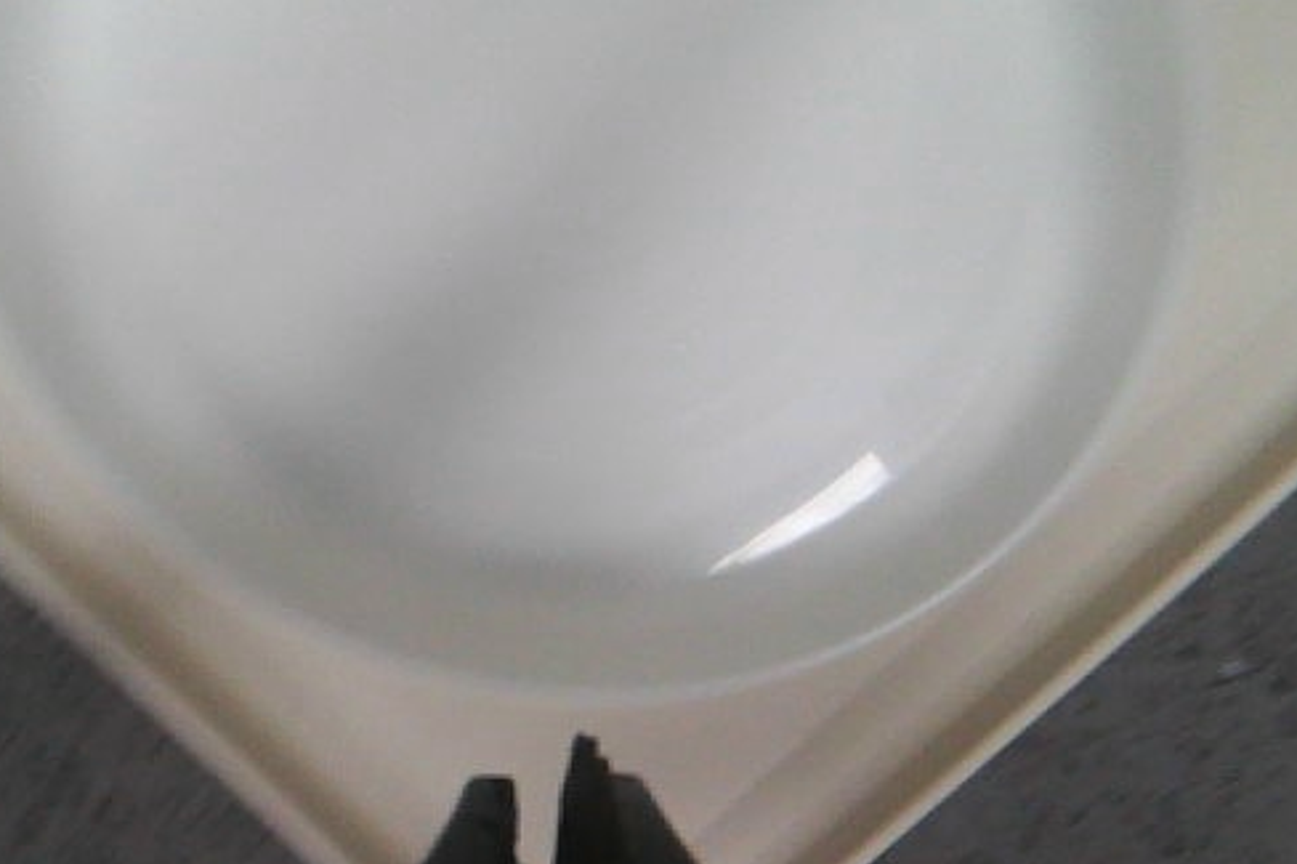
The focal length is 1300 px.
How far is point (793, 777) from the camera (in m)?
0.213
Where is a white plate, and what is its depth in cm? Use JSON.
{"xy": [615, 341], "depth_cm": 20.6}
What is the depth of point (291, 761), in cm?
21.6
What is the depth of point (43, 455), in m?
0.213
